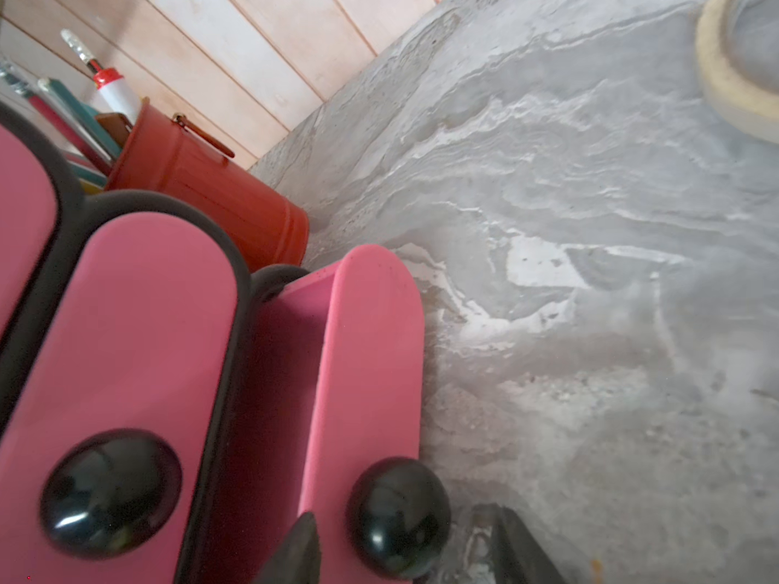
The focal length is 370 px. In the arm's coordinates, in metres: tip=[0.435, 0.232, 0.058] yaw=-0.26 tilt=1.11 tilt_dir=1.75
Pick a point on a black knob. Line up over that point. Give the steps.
Black knob: pixel (396, 529)
Going straight down, the gripper lands at: (430, 532)
Gap right in the image ≈ -0.007 m
Gap up in the image ≈ 0.001 m
Image right, in the arm's axes = (cos(yaw), sin(yaw)) = (cos(-0.26), sin(-0.26)) = (0.966, -0.257)
Image up, in the arm's axes = (-sin(yaw), cos(yaw)) = (0.257, 0.966)
Move = gap right × image right + gap up × image up = -0.007 × (0.966, -0.257) + 0.001 × (0.257, 0.966) = (-0.007, 0.003) m
Goal = tip + move = (0.435, 0.232) + (-0.007, 0.003) = (0.428, 0.235) m
Length of the move = √((-0.007)² + 0.003²) = 0.008 m
Already lined up (within 0.02 m)? 0.008 < 0.02, so yes
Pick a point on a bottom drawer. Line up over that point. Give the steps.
Bottom drawer: pixel (365, 369)
Going straight down, the gripper lands at: (430, 532)
Gap right in the image ≈ -0.022 m
Gap up in the image ≈ 0.048 m
Image right, in the arm's axes = (cos(yaw), sin(yaw)) = (cos(-0.26), sin(-0.26)) = (0.966, -0.257)
Image up, in the arm's axes = (-sin(yaw), cos(yaw)) = (0.257, 0.966)
Move = gap right × image right + gap up × image up = -0.022 × (0.966, -0.257) + 0.048 × (0.257, 0.966) = (-0.009, 0.052) m
Goal = tip + move = (0.435, 0.232) + (-0.009, 0.052) = (0.426, 0.284) m
Length of the move = √((-0.009)² + 0.052²) = 0.053 m
Already lined up (within 0.02 m)? 0.053 ≥ 0.02, so no
